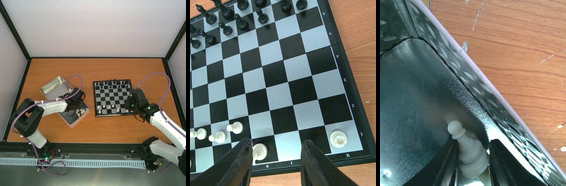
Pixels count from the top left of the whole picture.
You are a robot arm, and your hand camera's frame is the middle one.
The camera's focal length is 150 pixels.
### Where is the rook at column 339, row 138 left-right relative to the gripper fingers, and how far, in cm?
right: 5.9cm

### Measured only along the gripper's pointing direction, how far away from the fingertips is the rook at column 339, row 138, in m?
approximately 0.042m

